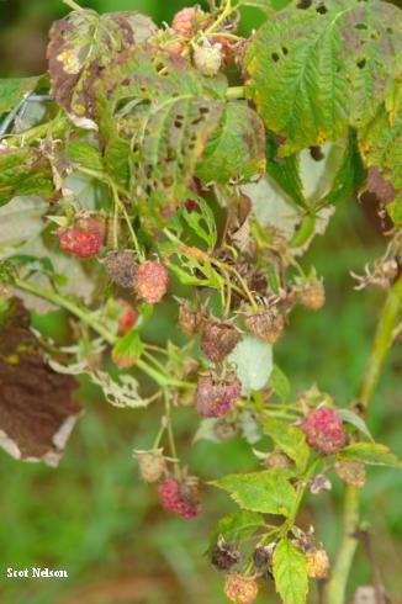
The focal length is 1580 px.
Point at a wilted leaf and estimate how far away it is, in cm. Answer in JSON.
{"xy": [260, 491], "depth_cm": 64.5}
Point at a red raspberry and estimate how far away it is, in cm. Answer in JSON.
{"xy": [324, 430], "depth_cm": 66.5}
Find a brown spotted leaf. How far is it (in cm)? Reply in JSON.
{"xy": [89, 52], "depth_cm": 60.5}
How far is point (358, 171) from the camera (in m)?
0.645
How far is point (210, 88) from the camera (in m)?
0.586
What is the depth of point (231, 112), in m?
0.589
